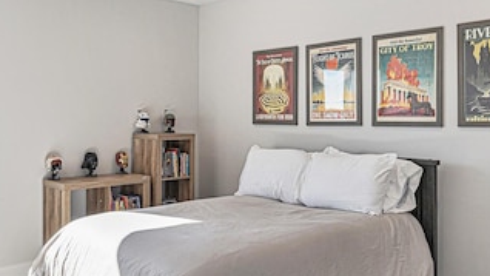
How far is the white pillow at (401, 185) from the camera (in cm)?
322.7
